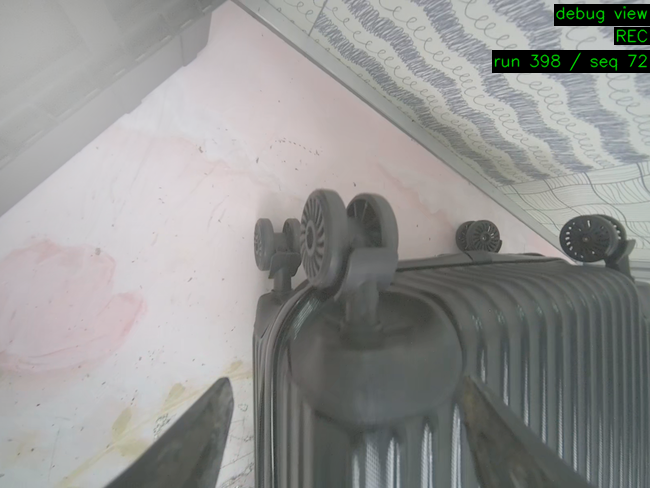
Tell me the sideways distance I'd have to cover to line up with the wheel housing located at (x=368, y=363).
Right 0.9 centimetres
